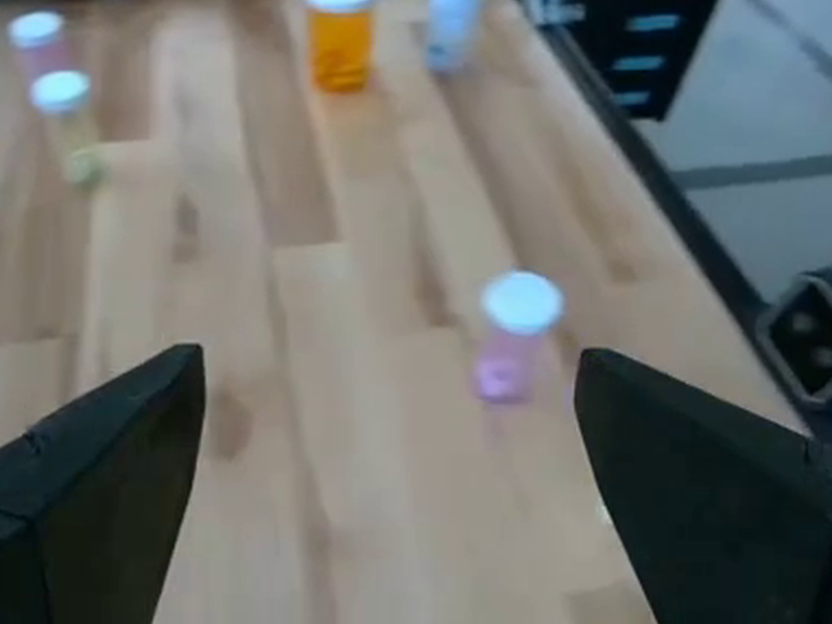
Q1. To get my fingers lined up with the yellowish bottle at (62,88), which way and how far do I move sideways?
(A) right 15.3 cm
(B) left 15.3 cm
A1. (B)

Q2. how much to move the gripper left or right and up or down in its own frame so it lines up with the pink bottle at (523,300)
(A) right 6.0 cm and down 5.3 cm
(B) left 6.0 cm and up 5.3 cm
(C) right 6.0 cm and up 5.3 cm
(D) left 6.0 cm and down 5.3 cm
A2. (A)

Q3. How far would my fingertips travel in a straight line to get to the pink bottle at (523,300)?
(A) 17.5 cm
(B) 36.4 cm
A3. (A)

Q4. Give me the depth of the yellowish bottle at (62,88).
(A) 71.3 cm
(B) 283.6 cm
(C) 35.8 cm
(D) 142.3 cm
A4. (C)

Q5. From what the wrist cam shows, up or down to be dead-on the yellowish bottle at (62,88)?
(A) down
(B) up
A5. (B)

